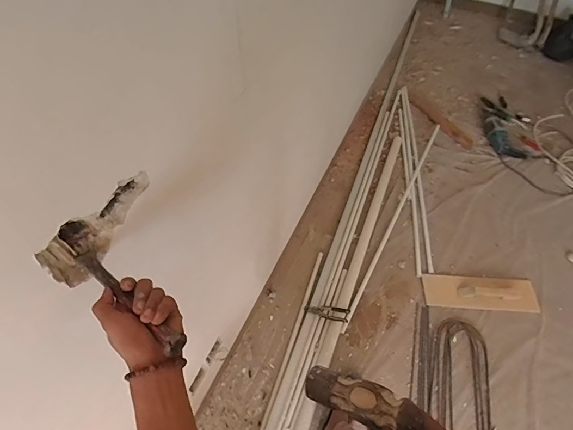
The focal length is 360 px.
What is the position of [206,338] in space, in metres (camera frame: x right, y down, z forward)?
(-0.260, 0.401, 1.181)

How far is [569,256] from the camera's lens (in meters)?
1.74

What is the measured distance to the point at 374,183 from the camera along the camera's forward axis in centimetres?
198.0

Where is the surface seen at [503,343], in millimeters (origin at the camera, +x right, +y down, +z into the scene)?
(902, 535, 1508)

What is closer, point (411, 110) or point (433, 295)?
point (433, 295)

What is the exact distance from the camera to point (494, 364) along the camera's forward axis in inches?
57.66

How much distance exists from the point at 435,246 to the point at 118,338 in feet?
5.25

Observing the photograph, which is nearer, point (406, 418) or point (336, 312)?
point (406, 418)

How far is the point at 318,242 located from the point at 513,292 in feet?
2.91

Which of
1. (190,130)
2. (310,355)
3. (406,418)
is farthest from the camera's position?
(310,355)

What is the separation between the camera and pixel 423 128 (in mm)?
2227

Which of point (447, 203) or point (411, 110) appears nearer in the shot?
point (447, 203)

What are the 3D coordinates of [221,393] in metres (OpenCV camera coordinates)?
(-0.248, 0.679, 1.382)

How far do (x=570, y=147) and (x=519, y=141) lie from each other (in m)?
0.30

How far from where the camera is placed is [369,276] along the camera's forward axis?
1685 millimetres

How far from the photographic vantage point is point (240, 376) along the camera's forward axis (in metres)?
1.42

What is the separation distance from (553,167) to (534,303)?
2.944 feet

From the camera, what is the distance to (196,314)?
1167 mm

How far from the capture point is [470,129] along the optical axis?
7.056 feet

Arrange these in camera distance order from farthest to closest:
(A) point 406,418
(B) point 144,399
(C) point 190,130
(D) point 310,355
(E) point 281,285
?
(E) point 281,285
(D) point 310,355
(C) point 190,130
(B) point 144,399
(A) point 406,418

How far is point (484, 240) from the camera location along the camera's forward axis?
5.647 feet

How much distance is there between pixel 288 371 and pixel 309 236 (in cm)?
62.9

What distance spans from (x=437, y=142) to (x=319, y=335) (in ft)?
4.25
